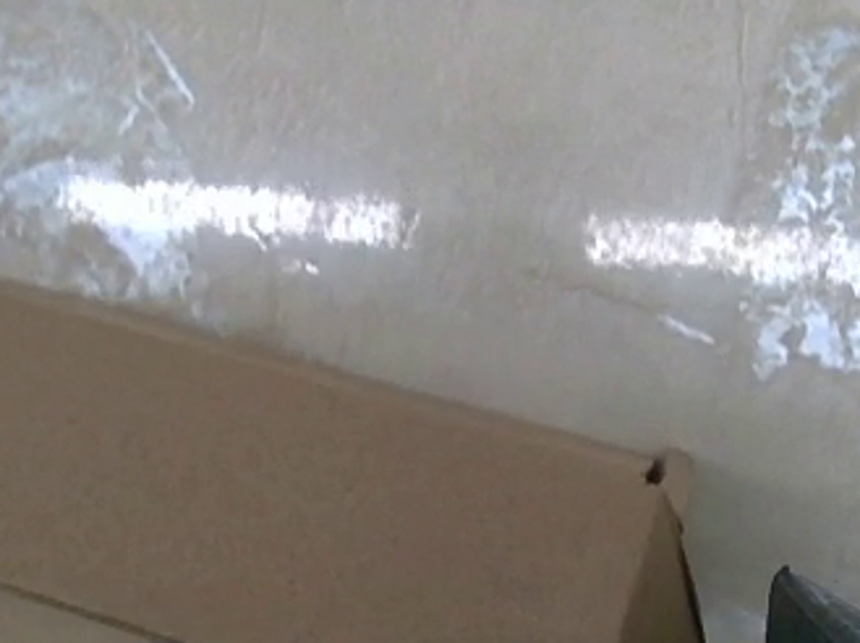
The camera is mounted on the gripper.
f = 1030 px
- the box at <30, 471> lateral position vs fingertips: left by 6.3 cm
